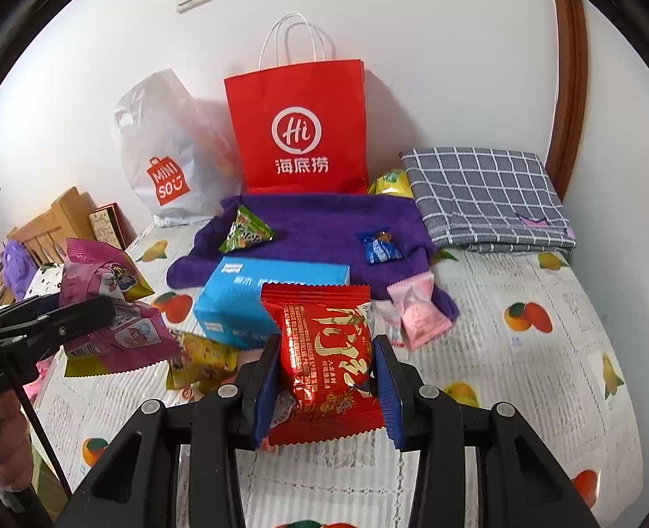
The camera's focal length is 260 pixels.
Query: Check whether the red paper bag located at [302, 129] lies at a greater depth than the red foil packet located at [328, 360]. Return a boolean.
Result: True
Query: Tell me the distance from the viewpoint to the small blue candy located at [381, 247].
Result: ~35.6 centimetres
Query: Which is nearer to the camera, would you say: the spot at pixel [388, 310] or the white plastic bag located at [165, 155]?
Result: The spot at pixel [388, 310]
